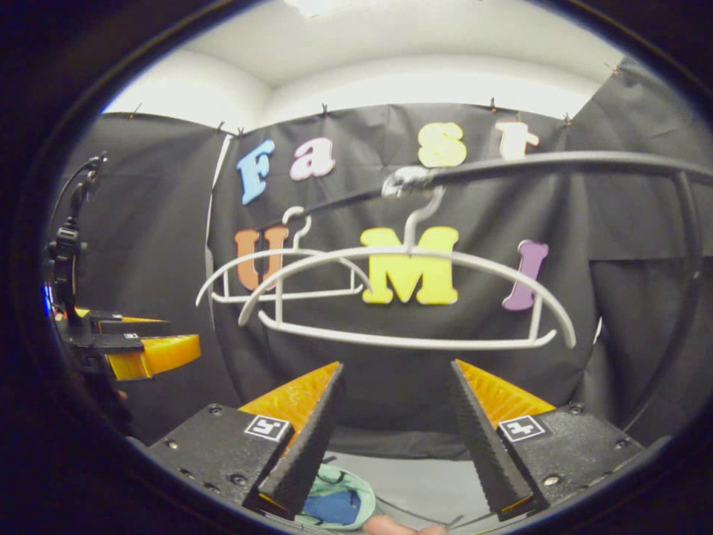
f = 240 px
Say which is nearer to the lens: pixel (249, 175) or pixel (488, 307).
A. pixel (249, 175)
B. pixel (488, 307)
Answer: B. pixel (488, 307)
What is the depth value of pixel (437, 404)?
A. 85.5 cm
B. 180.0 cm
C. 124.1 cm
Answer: A. 85.5 cm
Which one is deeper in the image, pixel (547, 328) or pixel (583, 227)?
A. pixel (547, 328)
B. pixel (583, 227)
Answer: A. pixel (547, 328)
